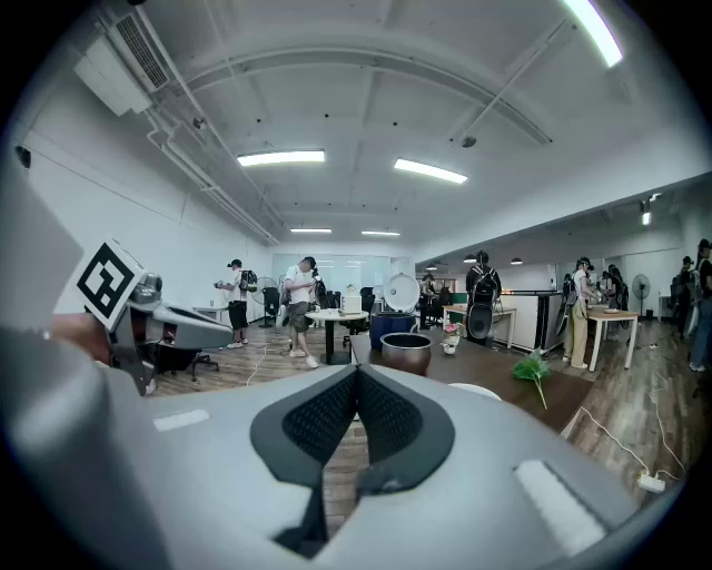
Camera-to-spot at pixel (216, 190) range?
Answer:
The spot at pixel (216, 190) sits about 7.5 ft away.
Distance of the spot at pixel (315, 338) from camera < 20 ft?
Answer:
Yes
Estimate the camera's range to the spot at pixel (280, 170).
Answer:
10.4 ft.
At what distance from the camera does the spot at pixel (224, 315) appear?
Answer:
Roughly 10.9 ft.
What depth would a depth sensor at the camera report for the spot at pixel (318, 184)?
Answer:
About 12.6 ft from the camera.
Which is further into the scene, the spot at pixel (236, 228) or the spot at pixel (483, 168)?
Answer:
The spot at pixel (236, 228) lies farther out.
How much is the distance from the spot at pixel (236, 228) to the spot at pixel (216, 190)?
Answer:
Approximately 5.6 ft.
